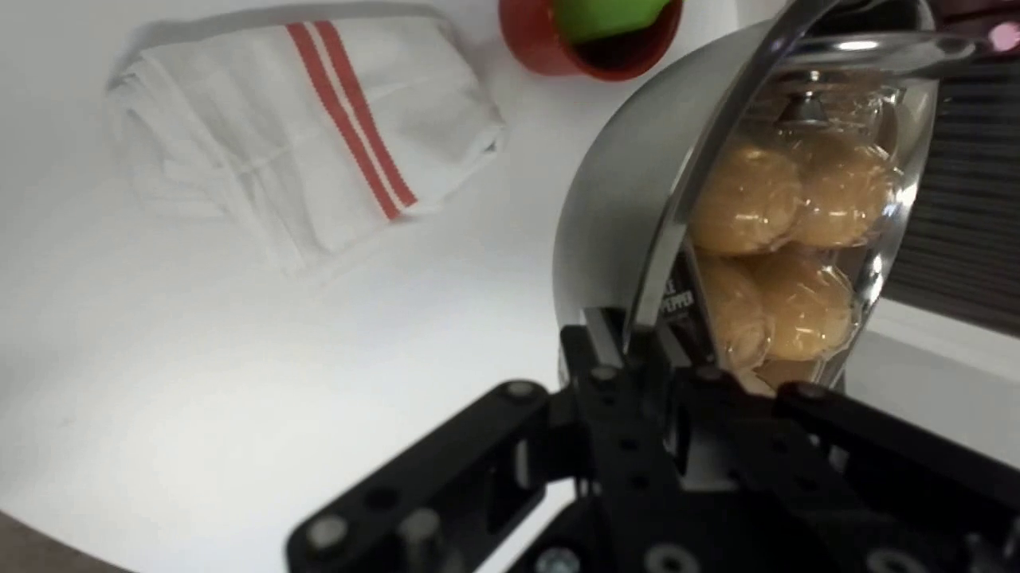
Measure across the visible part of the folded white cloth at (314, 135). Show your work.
True size ≈ 20.7 cm
Edge pixels: (120, 164), (498, 108)
Size in the image = √((498 - 120)² + (164 - 108)²) = 382 px
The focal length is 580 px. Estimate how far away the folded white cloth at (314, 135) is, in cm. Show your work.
Distance from the camera = focal length × true size / size in the image = 580 × 20.7 / 382 = 31.4 cm
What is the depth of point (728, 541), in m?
0.08
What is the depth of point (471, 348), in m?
0.43
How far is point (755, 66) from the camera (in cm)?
13.6
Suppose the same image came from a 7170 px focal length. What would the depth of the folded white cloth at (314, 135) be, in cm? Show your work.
Distance from the camera = focal length × true size / size in the image = 7170 × 20.7 / 382 = 388.5 cm
